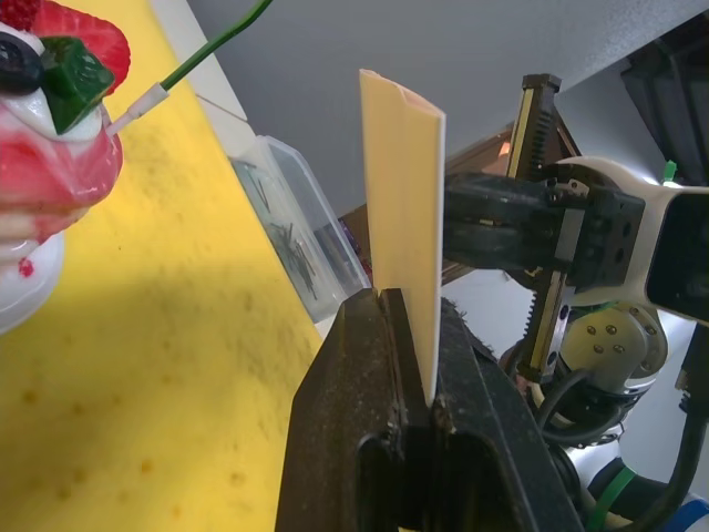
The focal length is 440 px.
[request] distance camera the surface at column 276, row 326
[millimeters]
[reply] 349
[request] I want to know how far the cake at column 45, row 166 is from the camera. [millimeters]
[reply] 122
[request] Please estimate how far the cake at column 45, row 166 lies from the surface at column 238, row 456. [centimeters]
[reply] 17.0
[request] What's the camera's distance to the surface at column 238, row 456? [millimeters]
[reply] 232
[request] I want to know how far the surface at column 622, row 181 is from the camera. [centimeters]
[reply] 17.2
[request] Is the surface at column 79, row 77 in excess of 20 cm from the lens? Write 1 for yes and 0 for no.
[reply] 0
